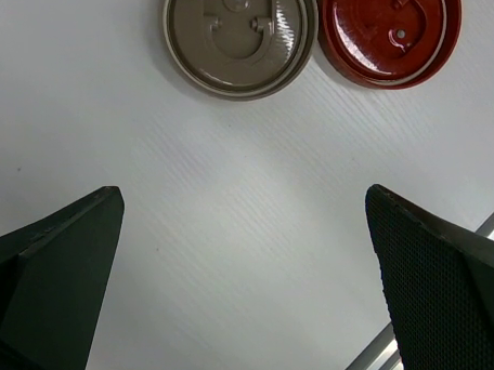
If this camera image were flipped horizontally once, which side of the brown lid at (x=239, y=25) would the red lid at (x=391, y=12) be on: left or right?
left

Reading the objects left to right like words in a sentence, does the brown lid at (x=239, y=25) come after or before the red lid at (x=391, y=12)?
before

